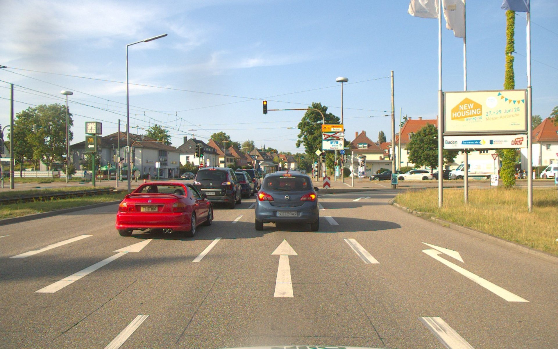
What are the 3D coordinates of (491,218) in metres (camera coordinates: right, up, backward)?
(6.14, -1.33, -13.87)

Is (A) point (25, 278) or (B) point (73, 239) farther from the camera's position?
(B) point (73, 239)

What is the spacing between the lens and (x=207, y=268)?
7394mm

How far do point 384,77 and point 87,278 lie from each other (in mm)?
37943

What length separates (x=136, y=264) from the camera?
301 inches

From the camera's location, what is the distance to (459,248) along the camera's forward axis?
32.0ft

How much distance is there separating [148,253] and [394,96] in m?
35.8

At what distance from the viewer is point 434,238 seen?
36.3 feet

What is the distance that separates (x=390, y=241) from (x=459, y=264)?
8.49 feet

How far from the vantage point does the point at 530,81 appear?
17576 mm

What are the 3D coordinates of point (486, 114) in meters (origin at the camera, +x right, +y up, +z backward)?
(7.72, 2.06, -17.83)

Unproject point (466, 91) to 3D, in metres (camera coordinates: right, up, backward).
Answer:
(6.98, 2.91, -17.92)

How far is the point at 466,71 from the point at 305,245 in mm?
14489

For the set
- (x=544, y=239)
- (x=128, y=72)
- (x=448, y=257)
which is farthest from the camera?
(x=128, y=72)

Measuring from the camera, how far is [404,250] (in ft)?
30.4

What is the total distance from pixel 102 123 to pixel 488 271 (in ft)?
128

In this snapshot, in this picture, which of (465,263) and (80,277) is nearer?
(80,277)

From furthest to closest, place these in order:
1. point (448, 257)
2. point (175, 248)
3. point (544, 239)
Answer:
point (544, 239), point (175, 248), point (448, 257)

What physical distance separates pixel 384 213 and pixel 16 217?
12.3 metres

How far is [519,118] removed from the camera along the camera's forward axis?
17671 mm

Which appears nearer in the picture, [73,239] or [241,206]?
[73,239]

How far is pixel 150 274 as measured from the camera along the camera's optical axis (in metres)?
6.96

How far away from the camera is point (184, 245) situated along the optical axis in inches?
384
